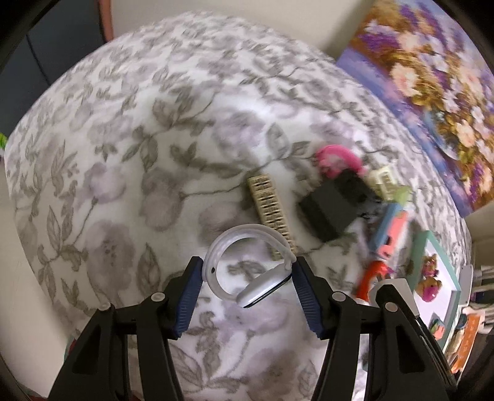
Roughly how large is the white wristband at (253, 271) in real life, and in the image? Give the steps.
Physical size ≈ 5.0 cm
Edges: (223, 232), (270, 293)
Size in pixels = sqrt((270 - 223)^2 + (293 - 232)^2) = 77 px
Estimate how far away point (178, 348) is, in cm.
13.6
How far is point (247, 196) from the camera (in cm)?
18.6
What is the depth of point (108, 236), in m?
0.151
